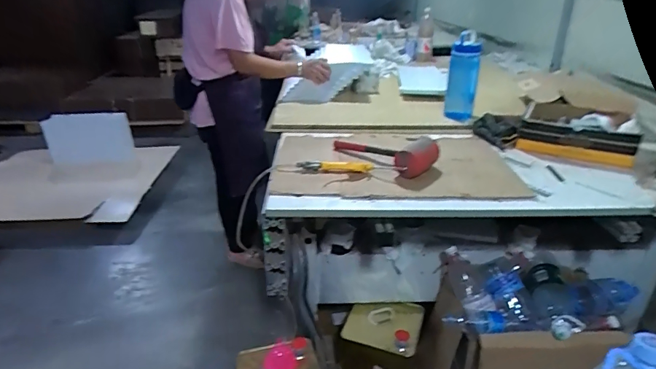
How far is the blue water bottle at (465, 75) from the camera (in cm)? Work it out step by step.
Opposite edges: (470, 29), (457, 121)
Real size: about 32.2 cm
Size in pixels = sqrt((470 - 457)^2 + (121 - 29)^2) = 93 px
Focal length: about 430 px
Depth = focal length * real size / size in pixels = 430 * 32.2 / 93 = 148.9 cm
